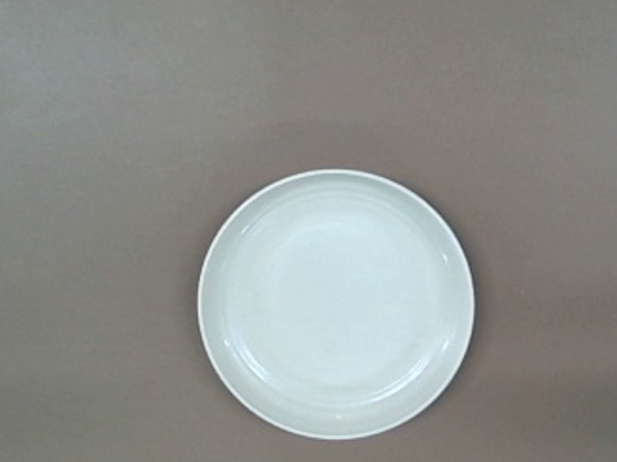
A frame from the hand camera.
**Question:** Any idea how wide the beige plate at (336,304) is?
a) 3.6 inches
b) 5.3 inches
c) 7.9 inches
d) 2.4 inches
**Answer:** c

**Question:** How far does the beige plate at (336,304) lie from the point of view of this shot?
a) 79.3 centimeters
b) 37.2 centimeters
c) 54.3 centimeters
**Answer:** c

